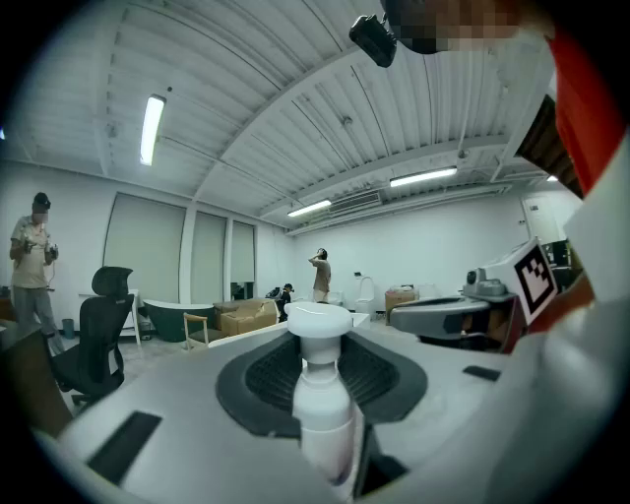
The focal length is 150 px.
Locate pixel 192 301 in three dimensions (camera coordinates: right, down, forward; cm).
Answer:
(-267.0, 106.4, 256.1)

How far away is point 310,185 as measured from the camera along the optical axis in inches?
117.00

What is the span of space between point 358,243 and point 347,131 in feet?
9.09

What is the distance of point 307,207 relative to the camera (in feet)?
10.51

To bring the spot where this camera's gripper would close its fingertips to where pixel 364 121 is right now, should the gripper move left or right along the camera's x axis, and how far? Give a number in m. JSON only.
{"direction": "right", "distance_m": 0.608}

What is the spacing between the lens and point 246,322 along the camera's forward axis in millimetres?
1971

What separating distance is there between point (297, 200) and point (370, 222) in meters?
2.01

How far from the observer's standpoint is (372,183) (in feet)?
9.47

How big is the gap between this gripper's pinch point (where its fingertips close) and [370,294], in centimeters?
370.1

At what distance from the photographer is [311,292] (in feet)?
15.11

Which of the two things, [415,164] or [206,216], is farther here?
[206,216]

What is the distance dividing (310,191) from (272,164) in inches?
37.41

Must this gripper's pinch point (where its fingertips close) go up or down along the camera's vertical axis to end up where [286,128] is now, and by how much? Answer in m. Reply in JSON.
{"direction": "up", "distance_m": 1.678}

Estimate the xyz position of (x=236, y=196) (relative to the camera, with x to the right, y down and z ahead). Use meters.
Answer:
(-1.883, -1.318, 3.134)

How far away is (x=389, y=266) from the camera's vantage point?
11.293ft

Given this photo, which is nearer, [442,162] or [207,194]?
[442,162]

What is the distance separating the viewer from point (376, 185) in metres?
2.83

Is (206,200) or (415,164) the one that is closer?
(415,164)

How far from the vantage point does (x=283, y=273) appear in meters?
4.64

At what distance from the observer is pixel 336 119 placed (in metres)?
1.49

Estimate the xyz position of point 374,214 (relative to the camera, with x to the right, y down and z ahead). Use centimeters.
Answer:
(152.7, -101.3, 372.6)

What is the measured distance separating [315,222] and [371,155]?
8.256 ft

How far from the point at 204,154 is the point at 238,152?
1.729 feet

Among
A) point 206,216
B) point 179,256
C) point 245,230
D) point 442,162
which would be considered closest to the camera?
point 442,162

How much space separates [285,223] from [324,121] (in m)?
3.47

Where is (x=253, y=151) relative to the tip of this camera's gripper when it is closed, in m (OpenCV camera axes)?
(-0.973, -1.599, 1.801)

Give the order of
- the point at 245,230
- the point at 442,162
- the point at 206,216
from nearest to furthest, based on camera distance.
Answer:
the point at 442,162
the point at 206,216
the point at 245,230
